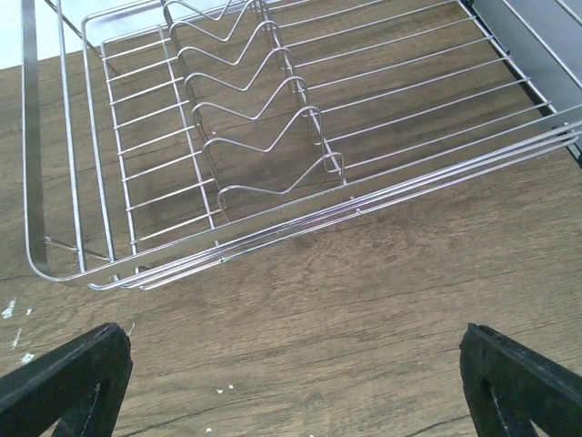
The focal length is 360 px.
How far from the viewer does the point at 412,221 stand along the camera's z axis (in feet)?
0.960

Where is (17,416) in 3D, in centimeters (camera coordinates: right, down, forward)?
(-4.5, 3.3, 5.9)

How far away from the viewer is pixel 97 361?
0.080m

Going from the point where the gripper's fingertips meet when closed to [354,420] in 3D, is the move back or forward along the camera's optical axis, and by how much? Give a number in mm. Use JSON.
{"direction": "forward", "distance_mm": 142}

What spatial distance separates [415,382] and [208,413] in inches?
5.71

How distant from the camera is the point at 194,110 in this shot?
0.351 metres

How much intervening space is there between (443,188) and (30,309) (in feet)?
1.164

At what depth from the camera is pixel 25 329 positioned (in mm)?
276

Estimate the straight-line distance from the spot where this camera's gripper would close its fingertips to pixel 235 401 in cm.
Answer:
18.2

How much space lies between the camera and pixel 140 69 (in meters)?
0.381

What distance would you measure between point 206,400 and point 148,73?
12.90 inches

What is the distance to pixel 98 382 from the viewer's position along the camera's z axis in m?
0.081

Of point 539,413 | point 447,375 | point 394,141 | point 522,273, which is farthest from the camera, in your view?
point 394,141

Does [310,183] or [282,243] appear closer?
[282,243]

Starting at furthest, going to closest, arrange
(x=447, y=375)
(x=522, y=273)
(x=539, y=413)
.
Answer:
1. (x=522, y=273)
2. (x=447, y=375)
3. (x=539, y=413)

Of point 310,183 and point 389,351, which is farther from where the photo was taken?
point 310,183

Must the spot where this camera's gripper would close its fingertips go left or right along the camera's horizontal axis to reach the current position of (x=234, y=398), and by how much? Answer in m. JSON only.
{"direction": "left", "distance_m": 0.040}

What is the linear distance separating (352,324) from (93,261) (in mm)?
218

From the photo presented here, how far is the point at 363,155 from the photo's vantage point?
321 millimetres

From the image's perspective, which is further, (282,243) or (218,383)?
(282,243)

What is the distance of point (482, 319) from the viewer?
0.258 metres

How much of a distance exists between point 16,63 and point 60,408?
18.59 inches

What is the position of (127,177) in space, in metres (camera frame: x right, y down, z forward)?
(-0.149, -0.037, 0.325)

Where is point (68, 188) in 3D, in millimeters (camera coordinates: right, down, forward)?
(-205, -27, 327)

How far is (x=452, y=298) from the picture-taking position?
266 mm

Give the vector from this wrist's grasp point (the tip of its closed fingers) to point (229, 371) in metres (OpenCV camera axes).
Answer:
(-0.045, 0.076, 0.160)

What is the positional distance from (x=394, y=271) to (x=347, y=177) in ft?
0.298
